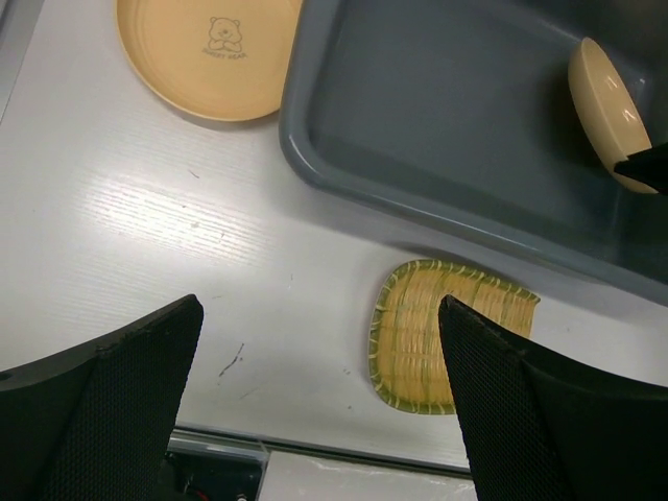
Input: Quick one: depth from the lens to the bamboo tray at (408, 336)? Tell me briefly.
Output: I'd say 467 mm.
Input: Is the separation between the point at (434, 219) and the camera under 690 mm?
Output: Yes.
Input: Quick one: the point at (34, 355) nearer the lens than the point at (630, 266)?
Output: Yes.
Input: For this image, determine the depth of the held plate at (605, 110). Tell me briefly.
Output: About 461 mm.
